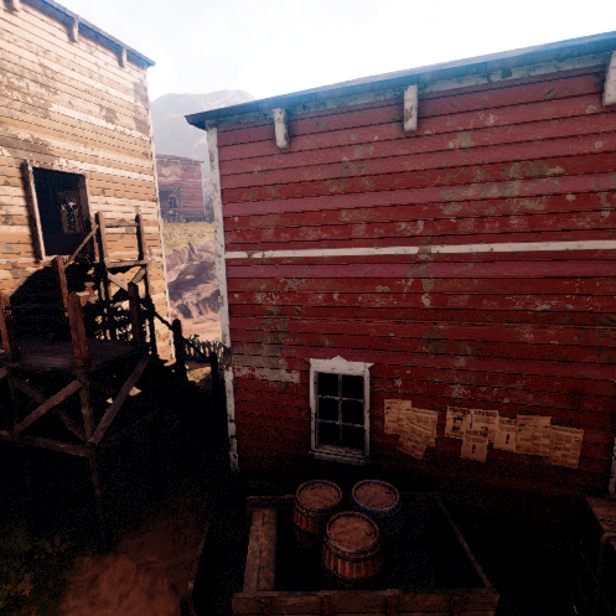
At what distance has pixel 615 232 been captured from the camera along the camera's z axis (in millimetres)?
4964

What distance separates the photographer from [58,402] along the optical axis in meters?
6.19

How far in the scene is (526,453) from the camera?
18.5ft

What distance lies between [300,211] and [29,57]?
8374 mm

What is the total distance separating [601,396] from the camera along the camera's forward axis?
5.30 metres

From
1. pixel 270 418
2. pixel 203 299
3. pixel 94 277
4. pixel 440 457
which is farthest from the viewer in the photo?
pixel 203 299

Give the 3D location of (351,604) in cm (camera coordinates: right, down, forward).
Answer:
(44, 306, 409)

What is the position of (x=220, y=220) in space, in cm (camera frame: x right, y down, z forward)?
(-144, -143, 636)

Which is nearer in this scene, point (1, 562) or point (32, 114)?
point (1, 562)

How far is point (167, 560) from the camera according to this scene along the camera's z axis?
643 cm

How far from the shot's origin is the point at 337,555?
13.9 ft

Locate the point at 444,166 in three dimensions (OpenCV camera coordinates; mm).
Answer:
(1742, -1830, 5335)

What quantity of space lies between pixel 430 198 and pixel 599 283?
7.35 feet

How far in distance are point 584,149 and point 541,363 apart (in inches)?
103

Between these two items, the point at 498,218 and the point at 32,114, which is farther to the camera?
the point at 32,114

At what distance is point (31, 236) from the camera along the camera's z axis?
9.07 m

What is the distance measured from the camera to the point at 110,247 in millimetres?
11463

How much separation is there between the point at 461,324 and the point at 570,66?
10.4 feet

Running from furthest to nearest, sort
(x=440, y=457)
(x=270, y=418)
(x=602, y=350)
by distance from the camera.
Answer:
(x=270, y=418)
(x=440, y=457)
(x=602, y=350)

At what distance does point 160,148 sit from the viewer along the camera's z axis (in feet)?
247

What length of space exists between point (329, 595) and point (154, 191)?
1285cm

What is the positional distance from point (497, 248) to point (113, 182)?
10778 millimetres

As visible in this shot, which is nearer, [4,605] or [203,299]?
[4,605]
